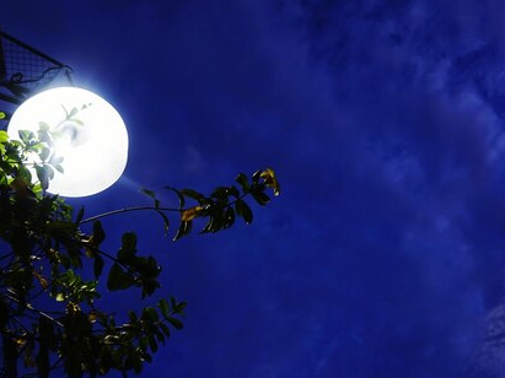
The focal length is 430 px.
**Question:** Which is closest to the camera between the street lamp located at [78, 138] and the spot at [208, 203]?
**Answer:** the spot at [208, 203]

**Question:** Which is closest to the camera between the spot at [75, 361] and the spot at [95, 160]?
**Answer:** the spot at [75, 361]

**Question:** What's the camera's distance to the spot at [89, 183]?
**Answer:** 1.49 m

**Question:** The street lamp located at [78, 138] from the spot at [89, 183], distance?
**Answer:** 0.16 m

**Question:** How far from the spot at [208, 203] is the spot at [75, 361]?
**Answer:** 0.54 m

